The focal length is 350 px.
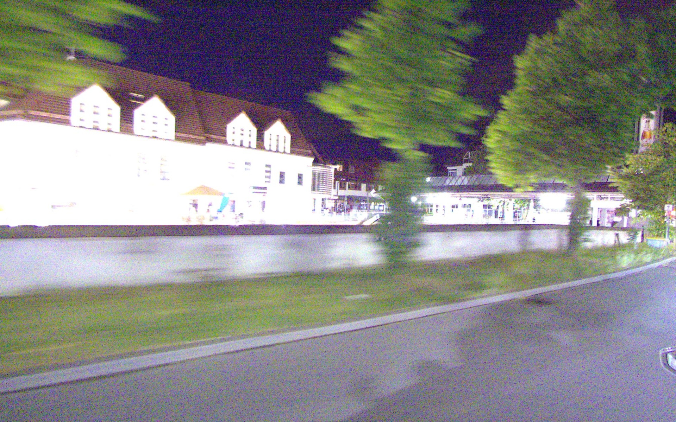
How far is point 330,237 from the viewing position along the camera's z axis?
24.6ft

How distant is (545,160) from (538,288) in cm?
522

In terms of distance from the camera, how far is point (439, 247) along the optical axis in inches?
372

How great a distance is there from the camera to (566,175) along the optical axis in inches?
412

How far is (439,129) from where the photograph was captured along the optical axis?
6.59 metres

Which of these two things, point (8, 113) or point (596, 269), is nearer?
point (596, 269)

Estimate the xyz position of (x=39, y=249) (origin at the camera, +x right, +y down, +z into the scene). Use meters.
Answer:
(-4.36, 0.50, 5.02)

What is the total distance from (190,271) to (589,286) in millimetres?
7971

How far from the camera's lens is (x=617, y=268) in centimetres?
923

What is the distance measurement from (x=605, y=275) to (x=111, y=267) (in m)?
10.7

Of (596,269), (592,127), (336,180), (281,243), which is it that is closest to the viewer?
(281,243)

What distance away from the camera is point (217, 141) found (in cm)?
3309

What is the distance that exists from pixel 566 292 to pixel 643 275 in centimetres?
391

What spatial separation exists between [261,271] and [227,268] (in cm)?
65

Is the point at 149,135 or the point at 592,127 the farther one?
the point at 149,135

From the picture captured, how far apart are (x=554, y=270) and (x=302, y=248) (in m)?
6.18

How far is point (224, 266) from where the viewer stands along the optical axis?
6.36 m

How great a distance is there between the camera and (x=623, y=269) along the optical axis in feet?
30.8

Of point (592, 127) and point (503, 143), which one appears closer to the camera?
point (592, 127)

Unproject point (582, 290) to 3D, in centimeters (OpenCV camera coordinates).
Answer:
(488, 149, 699)

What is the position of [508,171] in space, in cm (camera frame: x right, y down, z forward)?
(528, -127, 1088)

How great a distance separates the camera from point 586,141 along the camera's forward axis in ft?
31.2

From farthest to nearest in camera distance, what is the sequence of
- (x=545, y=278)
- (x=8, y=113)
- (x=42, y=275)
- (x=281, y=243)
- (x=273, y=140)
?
(x=273, y=140)
(x=8, y=113)
(x=545, y=278)
(x=281, y=243)
(x=42, y=275)
